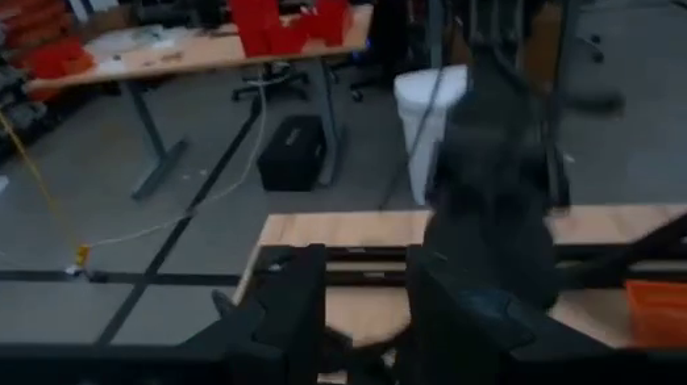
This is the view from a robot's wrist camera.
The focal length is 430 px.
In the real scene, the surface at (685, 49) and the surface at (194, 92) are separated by 405 cm, point to point.
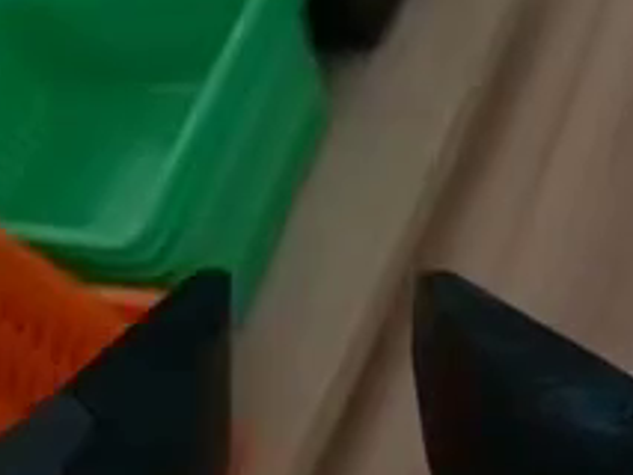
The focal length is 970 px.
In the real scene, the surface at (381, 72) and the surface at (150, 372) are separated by 28 cm, point to point.
